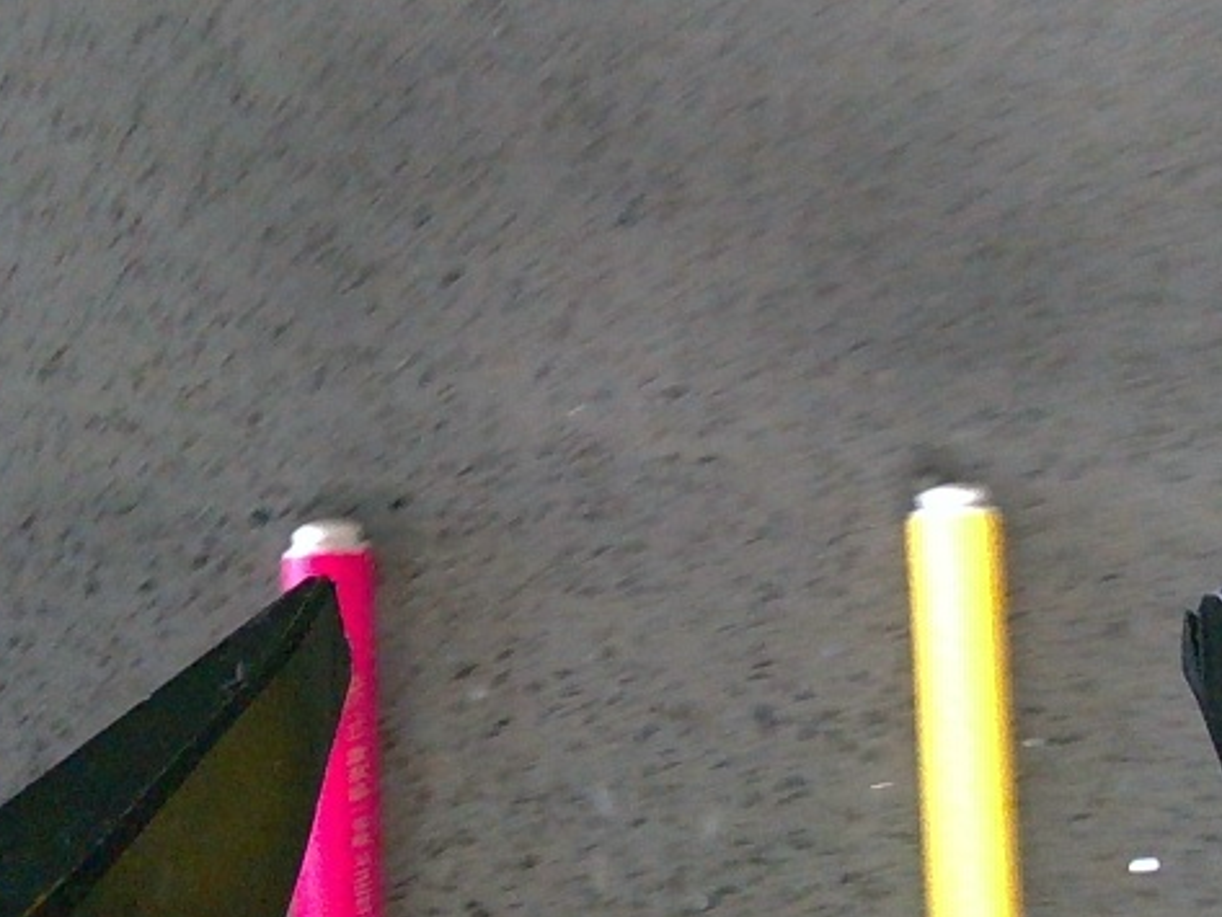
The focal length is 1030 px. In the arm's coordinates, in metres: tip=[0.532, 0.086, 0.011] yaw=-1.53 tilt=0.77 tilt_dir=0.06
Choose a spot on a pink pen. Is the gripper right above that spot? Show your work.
Pink pen: at (339, 887)
Going straight down, the gripper lands at: (708, 627)
Offset right in the picture: about -0.066 m
Offset up in the picture: about -0.046 m
Picture right, in the arm's axes = (cos(yaw), sin(yaw)) = (cos(-1.53), sin(-1.53)) = (0.041, -0.999)
Picture up, in the arm's axes = (-sin(yaw), cos(yaw)) = (0.999, 0.041)
Move = offset right * picture right + offset up * picture up = -0.066 * (0.041, -0.999) + (-0.046) * (0.999, 0.041) = (-0.049, 0.064) m
Goal = tip + move = (0.532, 0.086) + (-0.049, 0.064) = (0.483, 0.150) m
Distance to move = sqrt((-0.049)^2 + 0.064^2) = 0.081 m
Lined up (within 0.02 m)? 0.081 >= 0.02, so no
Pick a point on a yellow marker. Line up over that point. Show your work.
Yellow marker: at (954, 530)
Going straight down, the gripper lands at: (708, 627)
Offset right in the picture: about 0.046 m
Offset up in the picture: about 0.018 m
Picture right, in the arm's axes = (cos(yaw), sin(yaw)) = (cos(-1.53), sin(-1.53)) = (0.041, -0.999)
Picture up, in the arm's axes = (-sin(yaw), cos(yaw)) = (0.999, 0.041)
Move = offset right * picture right + offset up * picture up = 0.046 * (0.041, -0.999) + 0.018 * (0.999, 0.041) = (0.020, -0.045) m
Goal = tip + move = (0.532, 0.086) + (0.020, -0.045) = (0.552, 0.041) m
Distance to move = sqrt(0.020^2 + (-0.045)^2) = 0.049 m
Lined up to begin with (within 0.02 m)? 0.049 >= 0.02, so no
